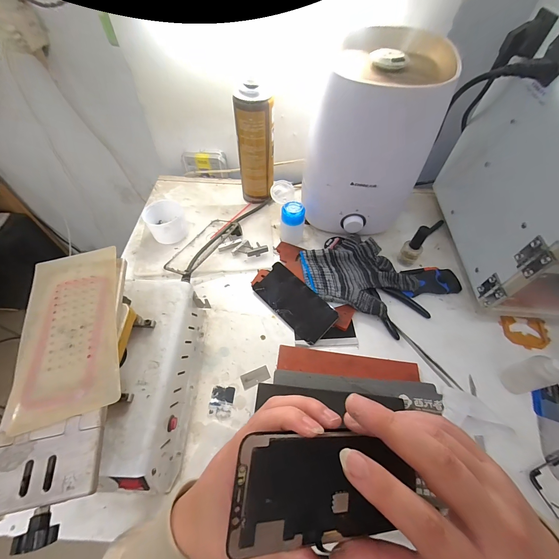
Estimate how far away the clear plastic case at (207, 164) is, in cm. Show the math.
Opposite edges: (182, 164), (227, 164)
True size ≈ 9.7 cm
Size in pixels = 227 − 182 = 45 px
Focal length ≈ 270 px
Depth = focal length × true size / size in pixels = 270 × 9.7 / 45 = 58.2 cm
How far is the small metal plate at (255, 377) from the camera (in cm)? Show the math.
Opposite edges: (241, 383), (268, 371)
True size ≈ 4.1 cm
Size in pixels = √((268 − 241)² + (383 − 371)²) = 30 px
Depth = focal length × true size / size in pixels = 270 × 4.1 / 30 = 36.9 cm
